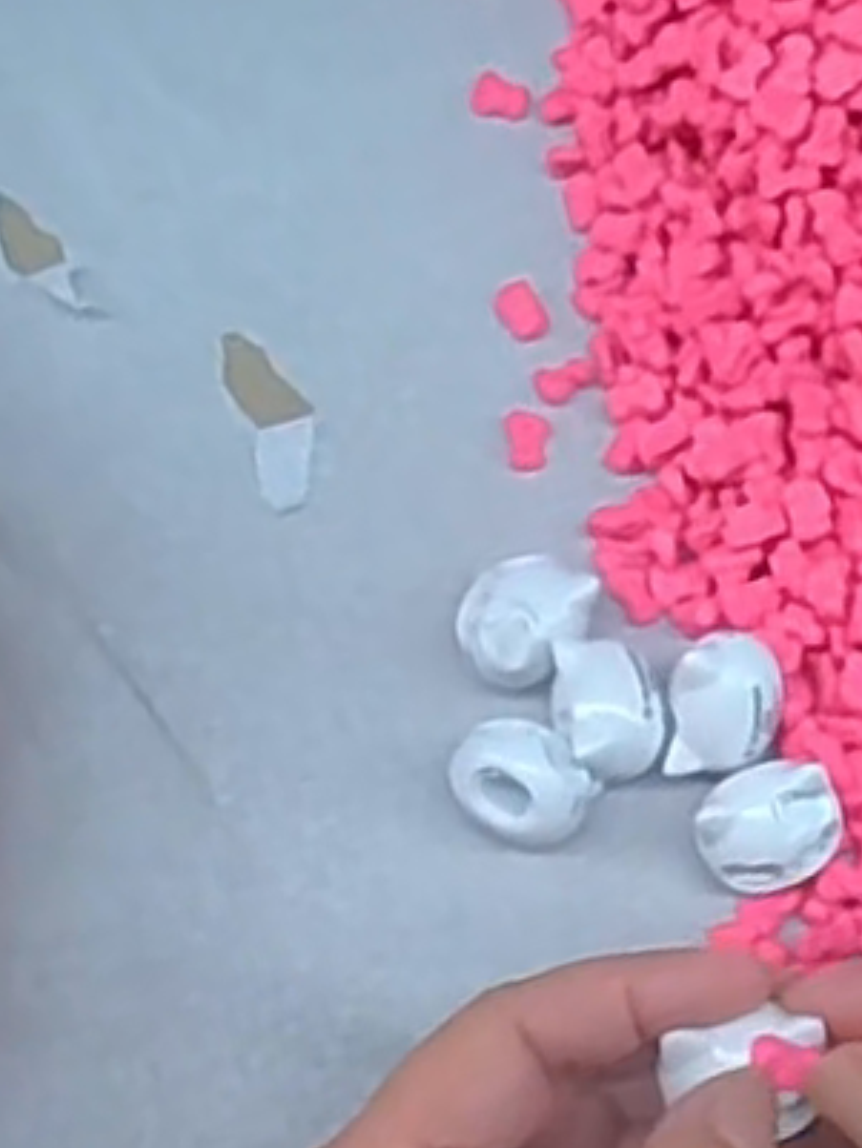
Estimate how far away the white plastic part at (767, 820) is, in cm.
32.0
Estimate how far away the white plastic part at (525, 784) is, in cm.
32.7
